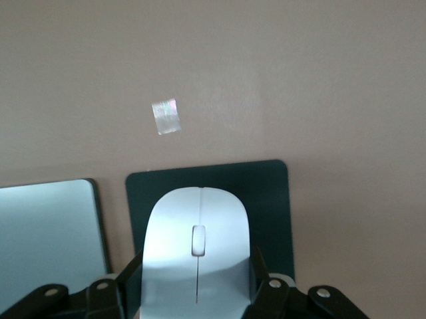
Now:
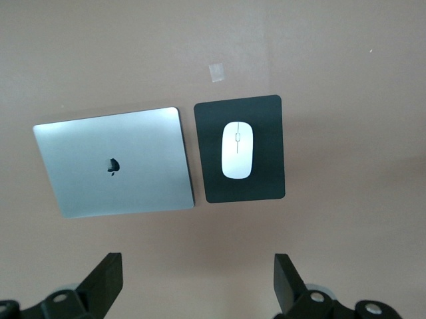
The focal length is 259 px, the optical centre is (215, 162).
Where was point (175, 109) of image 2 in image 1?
[88, 183]
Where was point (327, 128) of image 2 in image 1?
[374, 220]
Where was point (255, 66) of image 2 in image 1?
[238, 108]
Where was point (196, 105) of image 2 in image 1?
[129, 176]
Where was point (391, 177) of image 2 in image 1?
out of view
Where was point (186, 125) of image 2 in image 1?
[110, 214]
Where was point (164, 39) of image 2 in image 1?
[72, 59]
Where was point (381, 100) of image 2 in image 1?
out of view
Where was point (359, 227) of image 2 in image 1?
out of view
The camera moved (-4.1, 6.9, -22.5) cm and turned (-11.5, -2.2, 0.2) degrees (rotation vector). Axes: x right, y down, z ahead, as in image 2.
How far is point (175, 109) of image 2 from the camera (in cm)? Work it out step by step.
Same point in image 1: (88, 183)
Lens distortion: small
Without the rotation = (88, 183) rotated by (11.5, 2.2, -0.2) degrees = (100, 131)
Parallax in x = 100 - 175 = -75 px
Pixels from centre = 100 - 215 = -115 px
Depth = (focal length × move right - pixels from centre × move ahead) / parallax = (259 × (-4.1) - (-115) × (-22.5)) / (-75) = (-1061.9 - 2587.5) / (-75) = -3649.4 / (-75) = 48.7 cm
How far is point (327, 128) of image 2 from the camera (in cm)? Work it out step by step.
Same point in image 1: (374, 220)
Lens distortion: small
Without the rotation = (374, 220) rotated by (11.5, 2.2, -0.2) degrees = (384, 167)
Parallax in x = 384 - 327 = 57 px
Pixels from centre = 384 - 215 = 169 px
Depth = (focal length × move right - pixels from centre × move ahead) / parallax = (259 × (-4.1) - 169 × (-22.5)) / 57 = (-1061.9 - (-3802.5)) / 57 = 2740.6 / 57 = 48.1 cm
